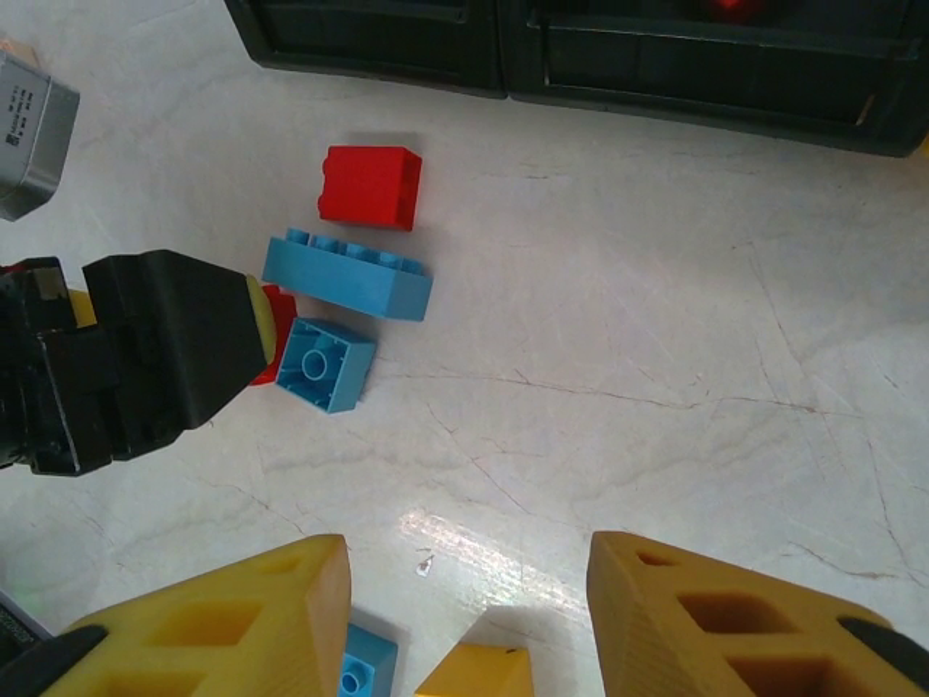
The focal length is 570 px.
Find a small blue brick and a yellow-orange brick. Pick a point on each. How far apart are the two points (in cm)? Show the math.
Small blue brick: at (322, 363), depth ≈ 24.7 cm
Yellow-orange brick: at (476, 670), depth ≈ 21.4 cm
Gap in the image plane ≈ 13.2 cm
Depth gap = 24.7 - 21.4 = 3.3 cm
Total distance = sqrt(gap in the image plane^2 + depth gap^2) = sqrt(13.2^2 + 3.3^2) = 13.6 cm
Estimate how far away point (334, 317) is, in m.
0.262
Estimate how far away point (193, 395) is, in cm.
18.7
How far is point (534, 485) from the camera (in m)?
0.224
